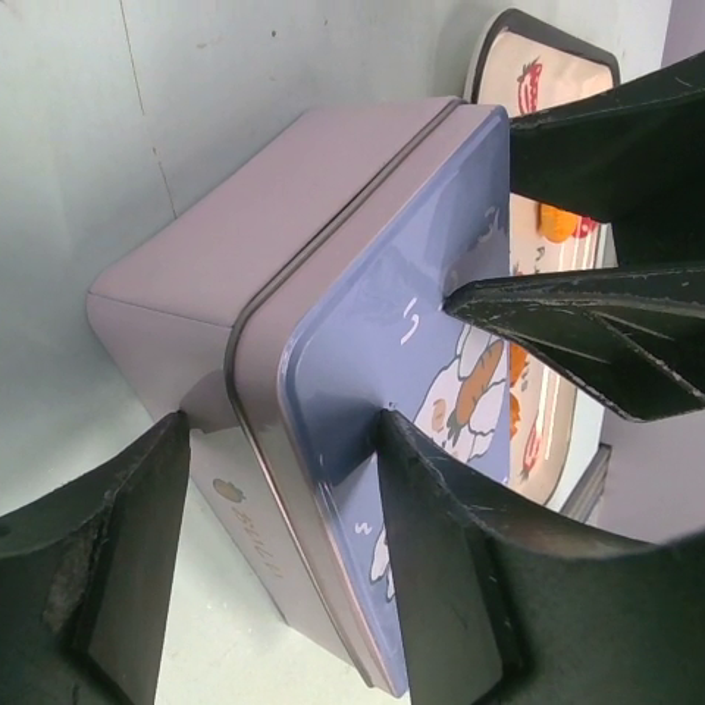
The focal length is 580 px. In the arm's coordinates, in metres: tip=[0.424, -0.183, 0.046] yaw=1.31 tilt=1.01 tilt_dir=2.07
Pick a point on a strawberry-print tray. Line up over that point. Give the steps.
Strawberry-print tray: at (533, 66)
Spot straight below the gripper: (281, 425)
Gap right in the image ≈ 0.247 m
Gap up in the image ≈ 0.131 m
Image right, in the arm's axes = (cos(yaw), sin(yaw)) = (cos(1.31), sin(1.31)) = (0.258, 0.966)
Image up, in the arm's axes = (-sin(yaw), cos(yaw)) = (-0.966, 0.258)
Move = gap right * image right + gap up * image up = 0.247 * (0.258, 0.966) + 0.131 * (-0.966, 0.258) = (-0.063, 0.272) m
New position = tip + move = (0.424, -0.183) + (-0.063, 0.272) = (0.361, 0.089) m
Distance to move = sqrt((-0.063)^2 + 0.272^2) = 0.279 m
Lined up before the move (within 0.02 m)? 0.279 >= 0.02, so no
